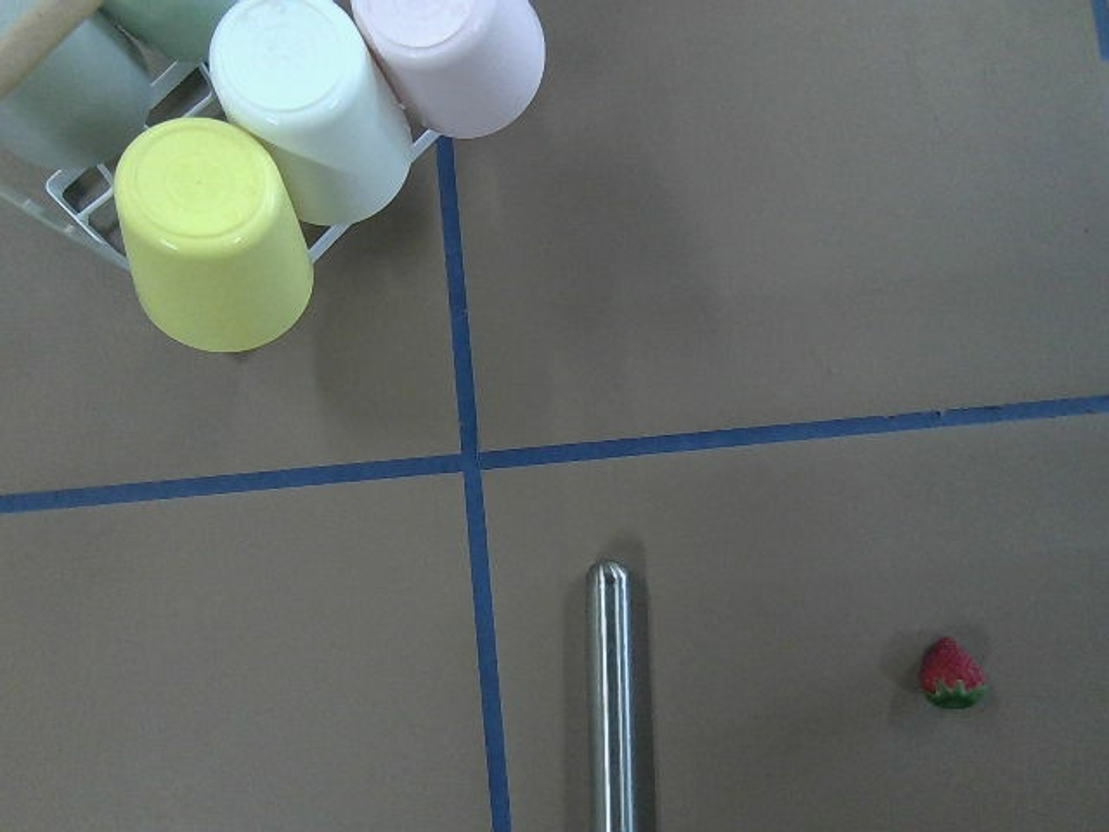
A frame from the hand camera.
**Question:** The yellow tumbler at 217,252: how wide? Roughly is fine. Answer in a sentence.
**Answer:** The yellow tumbler at 217,252 is roughly 6 centimetres across.

**Question:** Depth-wise, which is further back, the strawberry at 953,680 or the yellow tumbler at 217,252? Answer in a sentence.
**Answer:** Of the strawberry at 953,680 and the yellow tumbler at 217,252, the more distant from the viewpoint is the strawberry.

**Question:** How far is the strawberry at 953,680 to the yellow tumbler at 217,252? Roughly is fine. Answer in a sentence.
**Answer:** The strawberry at 953,680 and the yellow tumbler at 217,252 sit about 40 centimetres from each other.

